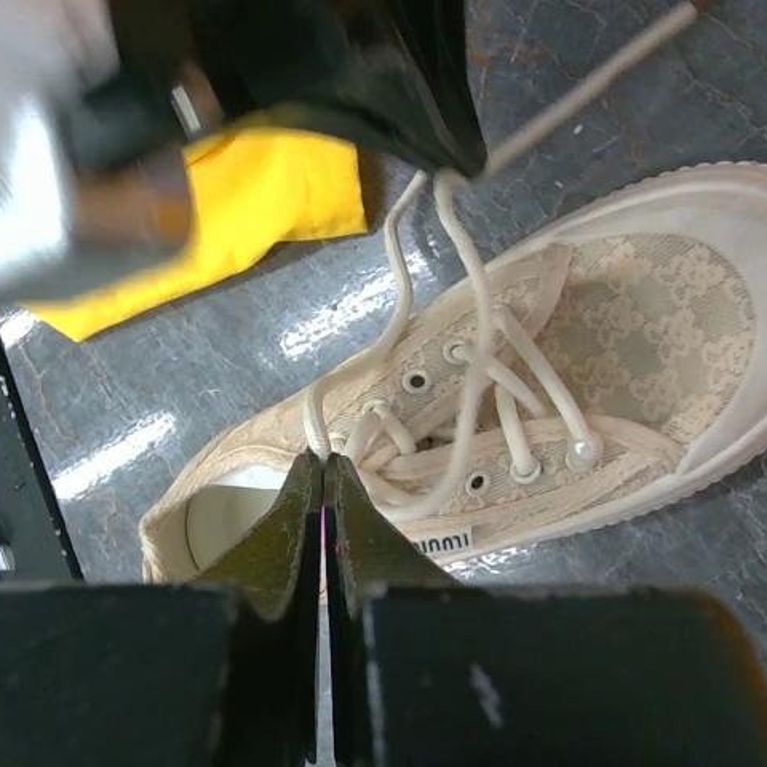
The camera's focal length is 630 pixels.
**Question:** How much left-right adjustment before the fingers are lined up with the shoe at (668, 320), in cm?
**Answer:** right 10.0 cm

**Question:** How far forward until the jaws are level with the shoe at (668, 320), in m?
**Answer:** about 0.050 m

